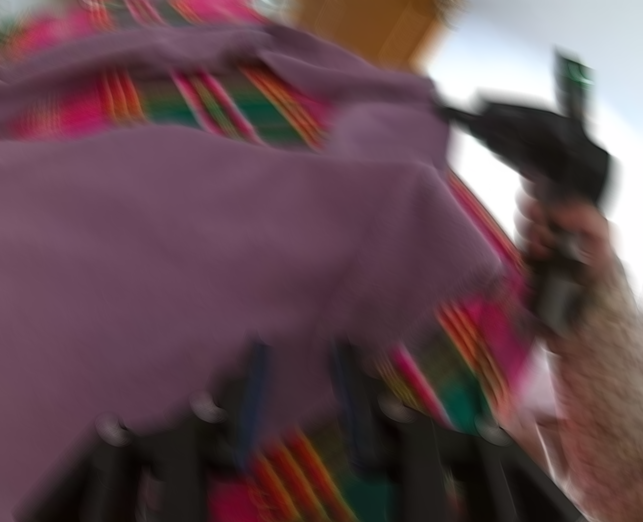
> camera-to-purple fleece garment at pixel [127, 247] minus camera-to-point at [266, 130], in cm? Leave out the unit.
-10.1
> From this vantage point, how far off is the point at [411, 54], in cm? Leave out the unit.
106.2
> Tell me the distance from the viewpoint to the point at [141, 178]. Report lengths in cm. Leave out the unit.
14.3
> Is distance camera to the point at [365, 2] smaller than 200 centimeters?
Yes
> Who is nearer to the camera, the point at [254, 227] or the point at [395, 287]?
point at [395, 287]
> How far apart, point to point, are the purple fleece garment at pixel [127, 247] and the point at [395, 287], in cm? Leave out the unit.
12.0
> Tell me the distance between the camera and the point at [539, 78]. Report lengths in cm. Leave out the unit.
90.3
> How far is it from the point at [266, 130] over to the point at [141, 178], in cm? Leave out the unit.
11.4
